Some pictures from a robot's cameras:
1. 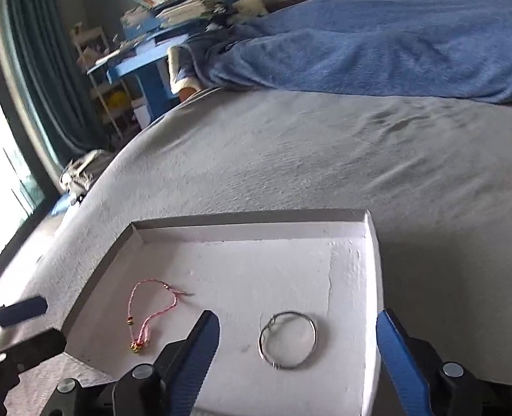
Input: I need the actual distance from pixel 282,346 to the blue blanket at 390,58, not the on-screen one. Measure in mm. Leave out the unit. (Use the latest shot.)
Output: 781
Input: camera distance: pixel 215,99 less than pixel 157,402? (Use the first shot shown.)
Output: No
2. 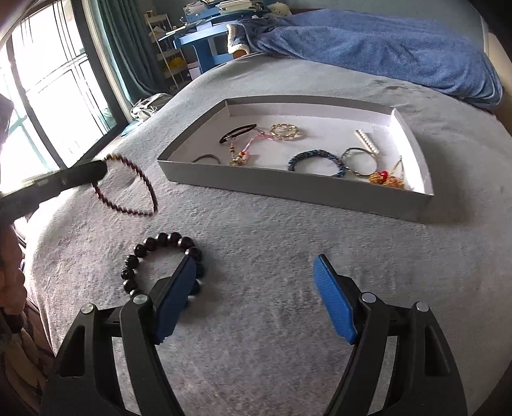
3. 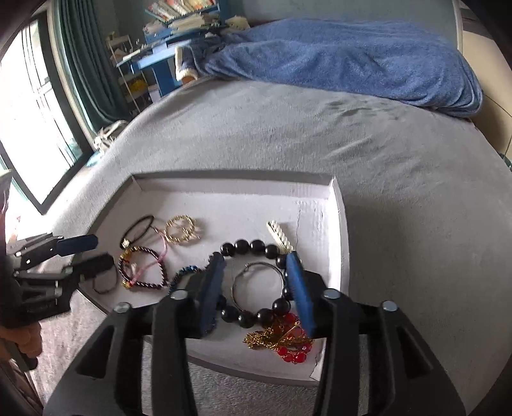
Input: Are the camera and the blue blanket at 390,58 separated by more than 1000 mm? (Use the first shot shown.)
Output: No
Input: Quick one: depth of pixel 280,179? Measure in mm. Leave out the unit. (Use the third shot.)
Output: 213
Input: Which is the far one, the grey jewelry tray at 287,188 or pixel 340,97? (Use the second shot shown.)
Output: pixel 340,97
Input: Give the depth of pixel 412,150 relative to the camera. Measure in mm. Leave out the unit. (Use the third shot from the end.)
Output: 384
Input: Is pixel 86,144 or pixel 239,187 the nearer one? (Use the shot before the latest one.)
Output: pixel 239,187
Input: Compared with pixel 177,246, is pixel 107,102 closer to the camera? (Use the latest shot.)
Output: No
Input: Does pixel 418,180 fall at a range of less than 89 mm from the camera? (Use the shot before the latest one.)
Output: No
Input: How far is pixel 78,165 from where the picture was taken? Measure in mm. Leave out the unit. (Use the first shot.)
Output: 1540
